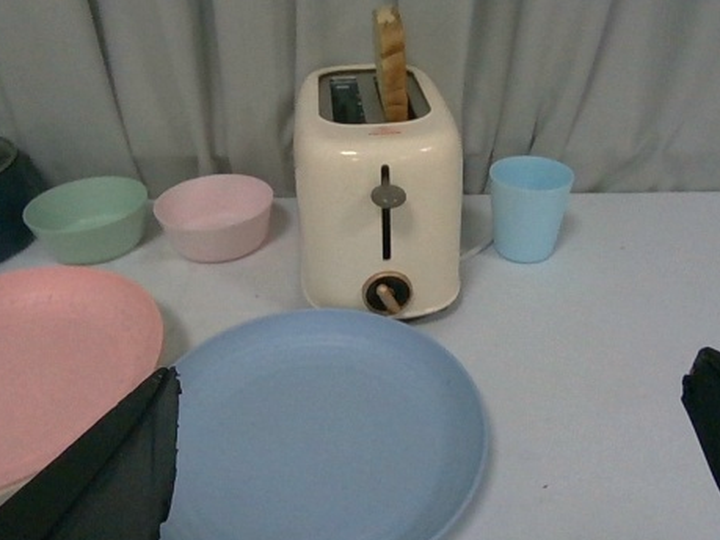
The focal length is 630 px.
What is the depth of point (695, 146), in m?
0.673
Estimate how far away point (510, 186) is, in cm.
55.6
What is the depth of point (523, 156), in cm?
61.0
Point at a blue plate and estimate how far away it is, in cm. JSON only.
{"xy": [333, 432], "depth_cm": 42.0}
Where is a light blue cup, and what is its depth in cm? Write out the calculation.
Pixel: (529, 176)
Edges: (531, 156), (531, 262)
Apparent size = 262 − 156 = 106 px
Real size ≈ 10.5 cm
Distance from the camera = focal length × real size / apparent size = 630 × 10.5 / 106 = 62.4 cm
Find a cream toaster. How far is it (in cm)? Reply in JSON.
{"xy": [378, 181], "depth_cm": 44.6}
